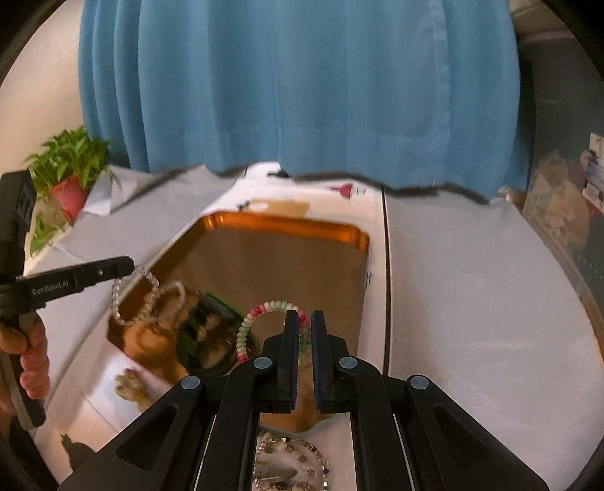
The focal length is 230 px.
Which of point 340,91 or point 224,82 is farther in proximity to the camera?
point 224,82

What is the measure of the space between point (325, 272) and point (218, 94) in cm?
44.7

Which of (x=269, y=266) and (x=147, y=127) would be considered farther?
(x=147, y=127)

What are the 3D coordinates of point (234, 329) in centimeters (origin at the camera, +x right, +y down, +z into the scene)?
(-5.3, 5.8, 17.0)

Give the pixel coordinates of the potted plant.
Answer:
[69, 174]

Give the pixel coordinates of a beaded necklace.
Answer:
(290, 465)

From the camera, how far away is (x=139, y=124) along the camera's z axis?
1.536 ft

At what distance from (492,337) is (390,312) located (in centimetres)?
11.7

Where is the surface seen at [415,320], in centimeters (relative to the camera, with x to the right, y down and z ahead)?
(10.7, 6.1, 19.6)

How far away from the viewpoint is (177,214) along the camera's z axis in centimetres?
40.2

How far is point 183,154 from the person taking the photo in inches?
21.74

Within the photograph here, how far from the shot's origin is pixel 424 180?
1.181 ft

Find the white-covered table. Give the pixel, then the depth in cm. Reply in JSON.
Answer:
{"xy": [472, 302], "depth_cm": 20.1}

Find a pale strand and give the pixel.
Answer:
[169, 298]

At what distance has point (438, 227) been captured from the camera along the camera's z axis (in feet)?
1.05

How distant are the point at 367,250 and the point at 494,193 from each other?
34.9cm

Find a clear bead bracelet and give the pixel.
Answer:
(131, 298)

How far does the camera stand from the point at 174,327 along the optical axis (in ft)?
0.64

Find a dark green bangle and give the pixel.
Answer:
(207, 332)

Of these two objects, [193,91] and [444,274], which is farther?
[193,91]

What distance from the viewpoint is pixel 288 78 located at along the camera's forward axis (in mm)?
329

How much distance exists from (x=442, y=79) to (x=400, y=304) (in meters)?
0.36

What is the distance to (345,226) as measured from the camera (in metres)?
0.30
